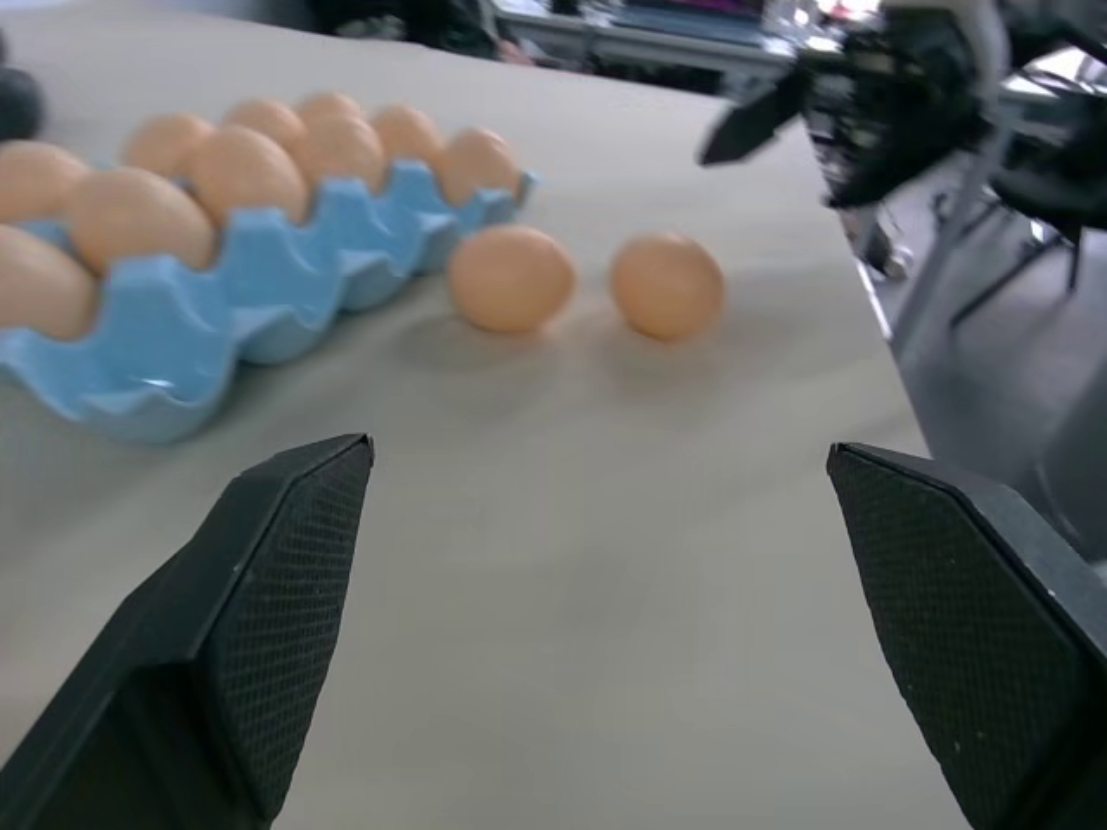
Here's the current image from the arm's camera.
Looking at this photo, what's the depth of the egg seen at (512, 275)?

The egg seen at (512, 275) sits about 260 millimetres away.

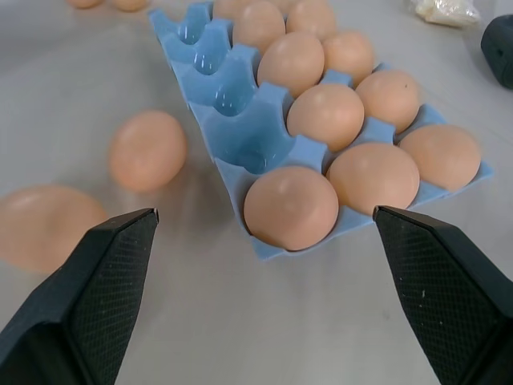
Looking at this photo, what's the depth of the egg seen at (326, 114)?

The egg seen at (326, 114) sits about 169 millimetres away.

